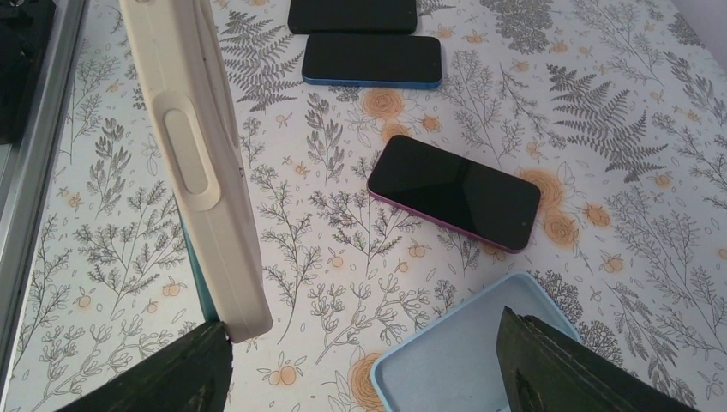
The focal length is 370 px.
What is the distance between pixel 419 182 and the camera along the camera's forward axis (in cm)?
33.2

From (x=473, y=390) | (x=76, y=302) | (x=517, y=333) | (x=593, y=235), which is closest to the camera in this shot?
(x=517, y=333)

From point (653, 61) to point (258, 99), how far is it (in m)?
0.440

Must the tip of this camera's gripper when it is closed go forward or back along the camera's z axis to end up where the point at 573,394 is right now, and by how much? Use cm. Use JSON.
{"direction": "back", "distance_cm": 2.8}

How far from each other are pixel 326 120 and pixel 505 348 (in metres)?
0.312

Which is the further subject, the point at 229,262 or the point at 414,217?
the point at 414,217

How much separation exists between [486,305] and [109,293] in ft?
0.996

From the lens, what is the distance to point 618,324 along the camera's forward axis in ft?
0.952

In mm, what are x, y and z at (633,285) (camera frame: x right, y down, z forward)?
(224, 63, 303)

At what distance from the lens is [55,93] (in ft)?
1.228

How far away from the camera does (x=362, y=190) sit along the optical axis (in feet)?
1.104

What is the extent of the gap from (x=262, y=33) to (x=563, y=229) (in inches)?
14.87

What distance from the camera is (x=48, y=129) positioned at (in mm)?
357

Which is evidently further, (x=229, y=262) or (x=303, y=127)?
(x=303, y=127)

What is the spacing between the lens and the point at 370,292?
0.978 feet

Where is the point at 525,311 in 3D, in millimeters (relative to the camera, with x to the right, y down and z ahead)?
(128, 81, 293)

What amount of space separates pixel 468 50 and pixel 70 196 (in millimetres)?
426

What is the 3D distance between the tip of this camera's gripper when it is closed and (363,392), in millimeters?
199

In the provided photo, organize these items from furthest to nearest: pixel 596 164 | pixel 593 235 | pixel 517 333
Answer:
pixel 596 164, pixel 593 235, pixel 517 333

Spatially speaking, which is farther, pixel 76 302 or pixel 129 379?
pixel 76 302

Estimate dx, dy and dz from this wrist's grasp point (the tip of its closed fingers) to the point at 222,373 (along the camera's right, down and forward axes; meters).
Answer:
(-0.038, 0.007, -0.003)

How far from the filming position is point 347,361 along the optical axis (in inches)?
10.86

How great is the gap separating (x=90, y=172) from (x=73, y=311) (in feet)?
0.423

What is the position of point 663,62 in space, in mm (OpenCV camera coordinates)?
(336, -165, 410)

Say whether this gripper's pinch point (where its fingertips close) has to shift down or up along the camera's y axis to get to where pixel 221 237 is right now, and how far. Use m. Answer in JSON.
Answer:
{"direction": "up", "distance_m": 0.027}

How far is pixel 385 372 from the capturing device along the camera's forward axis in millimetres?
271

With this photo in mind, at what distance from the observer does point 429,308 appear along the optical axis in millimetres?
294
